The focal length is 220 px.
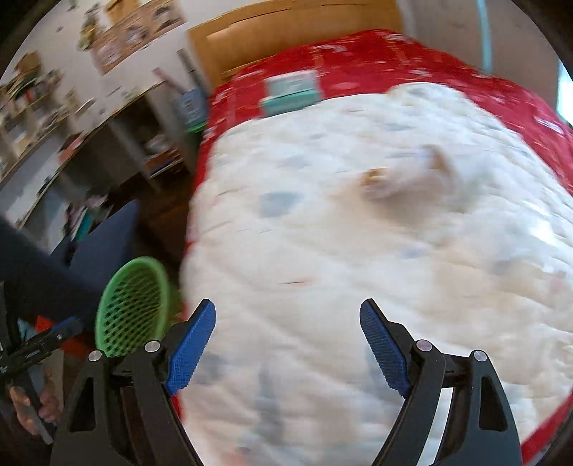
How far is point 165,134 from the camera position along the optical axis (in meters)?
1.29

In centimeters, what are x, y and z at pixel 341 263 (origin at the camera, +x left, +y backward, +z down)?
(-5.1, -19.7, 1.8)

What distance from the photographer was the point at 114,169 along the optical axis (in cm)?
164.2

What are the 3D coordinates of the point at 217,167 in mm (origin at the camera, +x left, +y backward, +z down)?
(129, -385, -143)

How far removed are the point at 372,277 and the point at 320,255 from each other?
5.3cm

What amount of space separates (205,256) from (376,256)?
18.3 cm

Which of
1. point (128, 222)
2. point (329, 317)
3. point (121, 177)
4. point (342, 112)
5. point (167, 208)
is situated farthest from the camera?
point (121, 177)

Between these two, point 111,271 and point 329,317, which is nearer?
point 329,317

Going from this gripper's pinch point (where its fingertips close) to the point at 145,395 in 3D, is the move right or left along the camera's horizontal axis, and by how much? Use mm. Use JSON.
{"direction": "left", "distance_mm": 44}

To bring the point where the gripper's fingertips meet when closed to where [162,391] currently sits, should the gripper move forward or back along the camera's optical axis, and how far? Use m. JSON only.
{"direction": "back", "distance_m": 0.081}

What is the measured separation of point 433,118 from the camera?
345mm

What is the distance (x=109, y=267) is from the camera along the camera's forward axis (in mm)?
471

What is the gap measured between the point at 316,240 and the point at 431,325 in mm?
136

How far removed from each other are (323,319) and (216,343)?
98 millimetres

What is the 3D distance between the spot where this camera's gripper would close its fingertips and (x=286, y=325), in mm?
52

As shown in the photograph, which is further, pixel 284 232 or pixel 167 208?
pixel 167 208

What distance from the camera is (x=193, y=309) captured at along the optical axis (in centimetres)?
21.0

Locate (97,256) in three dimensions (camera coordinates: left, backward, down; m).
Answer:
(0.614, -0.522, 0.041)

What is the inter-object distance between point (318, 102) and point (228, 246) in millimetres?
463

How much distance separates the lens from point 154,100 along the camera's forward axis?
3.379 ft

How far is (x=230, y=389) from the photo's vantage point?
0.513 feet

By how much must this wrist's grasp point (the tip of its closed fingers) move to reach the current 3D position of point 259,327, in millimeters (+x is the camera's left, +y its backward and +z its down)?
(23, -47, 34)

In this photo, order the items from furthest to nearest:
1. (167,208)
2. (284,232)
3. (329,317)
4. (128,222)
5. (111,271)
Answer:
(167,208) > (128,222) > (111,271) > (284,232) > (329,317)

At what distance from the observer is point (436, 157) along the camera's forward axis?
184 millimetres

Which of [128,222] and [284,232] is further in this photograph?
[128,222]

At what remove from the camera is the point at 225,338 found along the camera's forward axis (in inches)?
7.06

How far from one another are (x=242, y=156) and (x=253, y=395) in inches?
14.18
